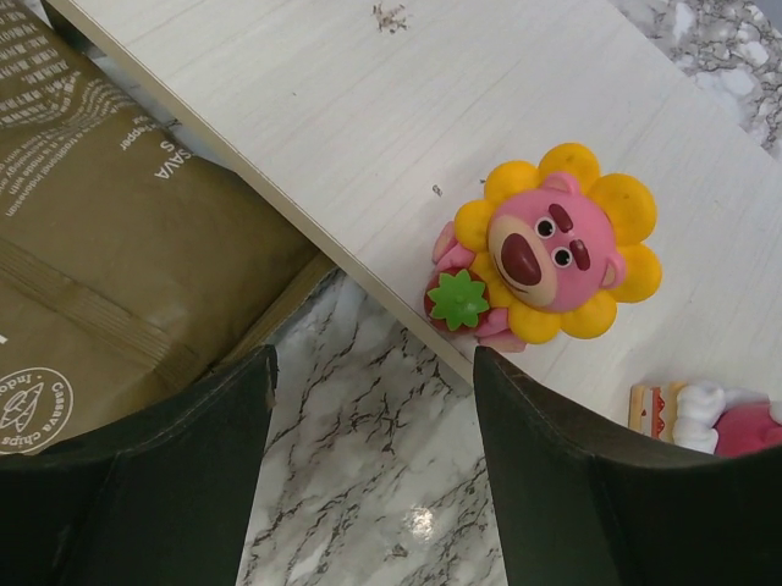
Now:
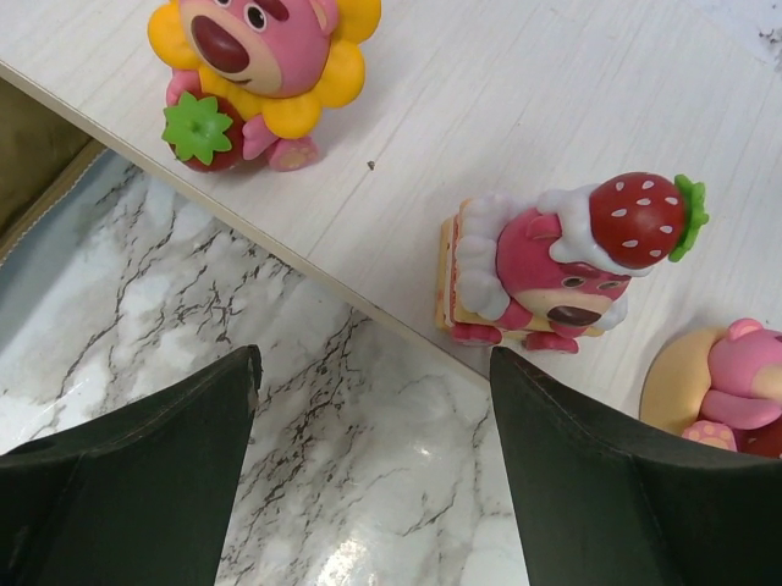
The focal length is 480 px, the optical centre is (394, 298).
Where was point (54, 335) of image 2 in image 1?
hidden
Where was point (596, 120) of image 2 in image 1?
[752, 302]
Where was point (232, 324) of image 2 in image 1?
[397, 436]
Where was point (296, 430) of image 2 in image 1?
[444, 548]
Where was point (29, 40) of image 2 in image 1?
[324, 193]
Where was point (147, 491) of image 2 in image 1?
on the gripper
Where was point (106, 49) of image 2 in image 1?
[380, 204]
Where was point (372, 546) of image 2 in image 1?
out of view
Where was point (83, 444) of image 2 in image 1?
on the gripper
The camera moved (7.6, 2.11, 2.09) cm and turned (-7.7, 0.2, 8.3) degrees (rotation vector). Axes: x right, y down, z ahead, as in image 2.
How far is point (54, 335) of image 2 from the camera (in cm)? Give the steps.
Match in image 1: hidden, so can't triangulate
Estimated depth ≈ 18.4 cm
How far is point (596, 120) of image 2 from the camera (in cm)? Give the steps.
Match in image 1: (752, 302)
Lens distortion: small
With the camera's turn undone = (752, 302) rotated by (7.7, -0.2, -8.3) degrees = (747, 185)
Parallax in x = 747 - 596 = 151 px
Pixels from centre = 747 - 394 = 353 px
Depth = (focal length · move right - pixels from centre · move ahead) / parallax = (480 · 7.6 - 353 · 2.09) / 151 = (3648 - 737.77) / 151 = 2910.23 / 151 = 19.3 cm
